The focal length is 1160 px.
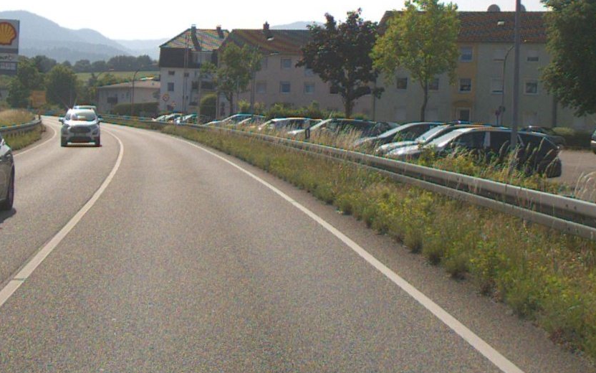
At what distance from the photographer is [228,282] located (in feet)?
36.0

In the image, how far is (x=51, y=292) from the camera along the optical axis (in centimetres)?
1019

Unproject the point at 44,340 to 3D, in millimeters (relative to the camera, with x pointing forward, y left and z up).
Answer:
(8005, 1761, -1015)

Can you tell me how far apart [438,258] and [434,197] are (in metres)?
1.92

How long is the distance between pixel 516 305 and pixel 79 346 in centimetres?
352

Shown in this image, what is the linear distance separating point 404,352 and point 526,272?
240cm

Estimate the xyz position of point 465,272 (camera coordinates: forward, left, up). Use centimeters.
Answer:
(1127, -159, -78)

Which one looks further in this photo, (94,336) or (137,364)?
(94,336)

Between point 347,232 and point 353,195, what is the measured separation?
336cm

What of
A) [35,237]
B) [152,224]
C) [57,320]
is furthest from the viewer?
[152,224]

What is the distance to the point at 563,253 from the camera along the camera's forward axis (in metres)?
10.4

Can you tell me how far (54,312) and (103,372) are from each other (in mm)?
2245

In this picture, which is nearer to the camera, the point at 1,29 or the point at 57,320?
the point at 57,320

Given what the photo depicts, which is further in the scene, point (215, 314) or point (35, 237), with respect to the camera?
point (35, 237)

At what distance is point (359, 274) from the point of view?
1153 centimetres

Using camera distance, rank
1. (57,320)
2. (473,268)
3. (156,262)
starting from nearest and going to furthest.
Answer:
(57,320) → (473,268) → (156,262)

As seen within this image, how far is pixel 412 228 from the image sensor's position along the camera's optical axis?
45.4ft

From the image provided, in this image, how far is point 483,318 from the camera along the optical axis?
30.0 feet

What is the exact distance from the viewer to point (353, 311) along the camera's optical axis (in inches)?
369

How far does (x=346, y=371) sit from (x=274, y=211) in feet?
38.9

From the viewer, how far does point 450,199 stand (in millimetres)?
15283

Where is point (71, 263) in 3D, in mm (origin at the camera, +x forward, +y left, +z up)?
(12084, 2375, -771)

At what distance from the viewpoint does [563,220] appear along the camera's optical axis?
34.5ft
